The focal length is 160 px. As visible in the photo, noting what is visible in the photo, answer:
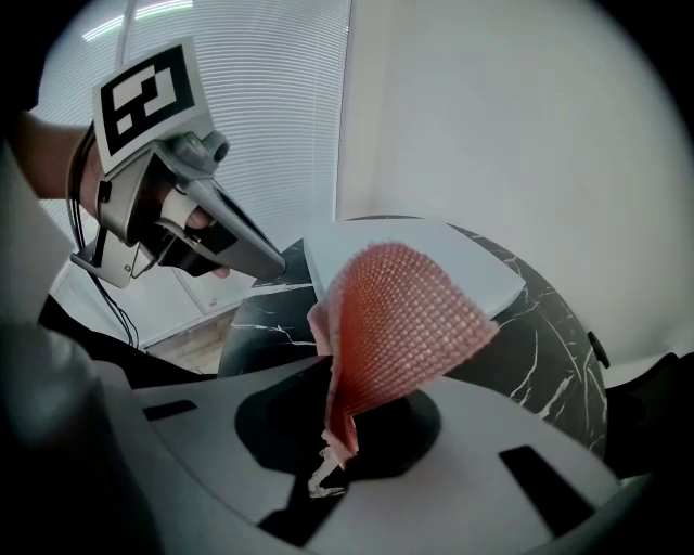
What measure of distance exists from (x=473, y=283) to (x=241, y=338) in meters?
0.294

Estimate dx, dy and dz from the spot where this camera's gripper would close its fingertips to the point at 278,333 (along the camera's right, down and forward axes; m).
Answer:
(-0.073, 0.013, 0.070)

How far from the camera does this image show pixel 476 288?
0.174 metres

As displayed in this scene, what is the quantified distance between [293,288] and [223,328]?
103.6 centimetres

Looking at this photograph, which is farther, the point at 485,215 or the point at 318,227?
the point at 485,215

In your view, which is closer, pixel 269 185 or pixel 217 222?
pixel 217 222

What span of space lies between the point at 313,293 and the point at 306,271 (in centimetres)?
5.2

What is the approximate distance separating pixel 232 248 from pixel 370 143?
1.221 meters

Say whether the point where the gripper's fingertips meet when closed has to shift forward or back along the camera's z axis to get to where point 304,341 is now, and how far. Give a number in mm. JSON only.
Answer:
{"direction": "forward", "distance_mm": 65}

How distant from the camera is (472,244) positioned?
0.885ft

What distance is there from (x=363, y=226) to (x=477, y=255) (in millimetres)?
208

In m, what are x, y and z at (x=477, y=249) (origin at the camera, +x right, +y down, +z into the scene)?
(0.241, -0.050, 0.254)

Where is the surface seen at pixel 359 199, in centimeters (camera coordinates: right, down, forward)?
(9.2, -58.1, 117.0)

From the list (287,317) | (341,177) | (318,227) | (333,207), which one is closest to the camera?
(287,317)

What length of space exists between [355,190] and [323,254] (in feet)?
3.528

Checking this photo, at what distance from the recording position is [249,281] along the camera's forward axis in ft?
3.393

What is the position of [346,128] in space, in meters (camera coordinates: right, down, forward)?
(-0.005, -0.895, 0.788)

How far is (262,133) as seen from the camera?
0.600 meters

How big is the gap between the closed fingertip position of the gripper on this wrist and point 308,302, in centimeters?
11.9

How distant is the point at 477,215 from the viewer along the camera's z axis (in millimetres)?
658

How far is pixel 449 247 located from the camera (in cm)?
24.8

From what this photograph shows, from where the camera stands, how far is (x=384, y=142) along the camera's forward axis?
2.931 ft

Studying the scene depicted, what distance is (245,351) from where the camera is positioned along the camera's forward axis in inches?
6.06

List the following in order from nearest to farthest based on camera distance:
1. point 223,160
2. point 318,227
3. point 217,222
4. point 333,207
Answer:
point 217,222
point 318,227
point 223,160
point 333,207

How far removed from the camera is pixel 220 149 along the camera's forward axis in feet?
0.306

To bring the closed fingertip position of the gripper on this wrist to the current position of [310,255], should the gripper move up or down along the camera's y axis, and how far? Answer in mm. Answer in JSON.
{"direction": "up", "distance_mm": 81}

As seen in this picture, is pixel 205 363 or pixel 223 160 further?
pixel 205 363
